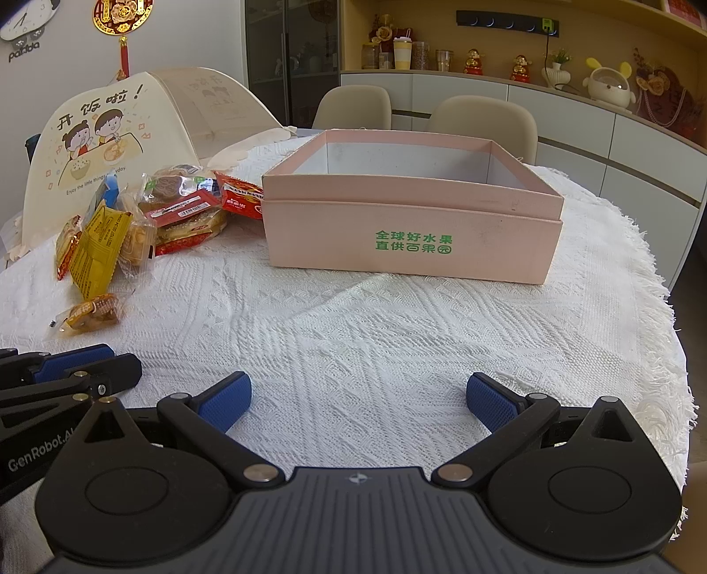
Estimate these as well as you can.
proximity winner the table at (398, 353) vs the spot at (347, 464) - The spot at (347, 464)
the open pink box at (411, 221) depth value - 19.9 cm
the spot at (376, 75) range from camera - 127.3 cm
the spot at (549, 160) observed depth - 101.9 cm
